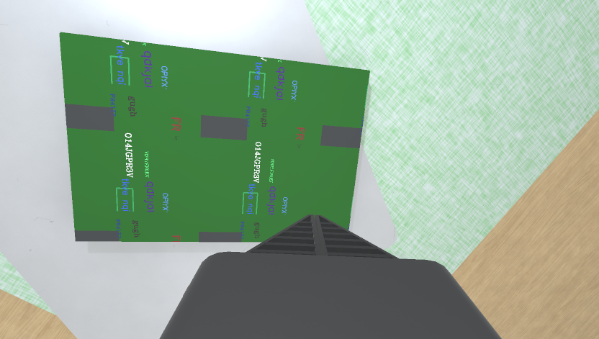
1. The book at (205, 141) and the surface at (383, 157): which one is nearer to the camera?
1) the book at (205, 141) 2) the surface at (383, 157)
1
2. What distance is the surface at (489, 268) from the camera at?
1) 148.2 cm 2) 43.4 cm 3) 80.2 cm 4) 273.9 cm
1
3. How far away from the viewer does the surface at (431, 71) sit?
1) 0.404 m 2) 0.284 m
2
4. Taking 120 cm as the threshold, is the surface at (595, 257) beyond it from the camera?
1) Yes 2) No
1
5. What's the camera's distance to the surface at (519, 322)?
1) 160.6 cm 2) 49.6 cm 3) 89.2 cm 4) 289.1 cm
1
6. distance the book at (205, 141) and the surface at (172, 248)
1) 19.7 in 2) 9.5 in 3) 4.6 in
3
